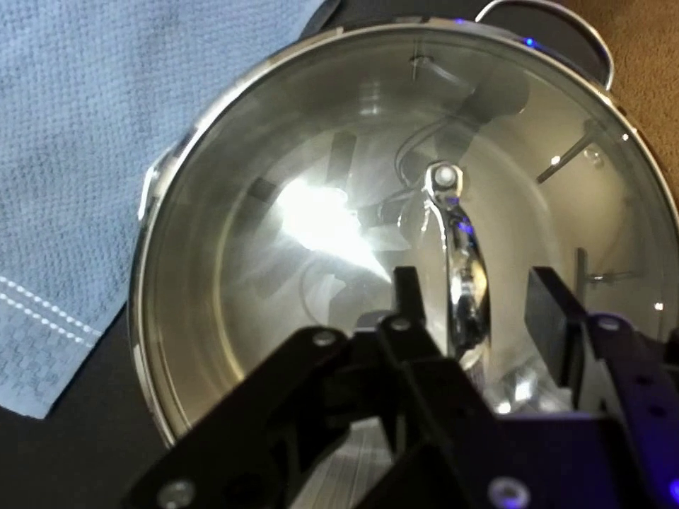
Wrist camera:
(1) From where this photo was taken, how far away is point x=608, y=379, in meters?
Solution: 0.094 m
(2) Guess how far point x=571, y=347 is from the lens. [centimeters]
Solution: 13.1 cm
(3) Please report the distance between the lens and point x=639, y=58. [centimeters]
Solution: 101.7 cm
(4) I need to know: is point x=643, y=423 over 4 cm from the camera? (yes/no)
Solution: yes
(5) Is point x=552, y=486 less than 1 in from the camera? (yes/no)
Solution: no
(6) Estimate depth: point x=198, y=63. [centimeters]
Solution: 32.3 cm
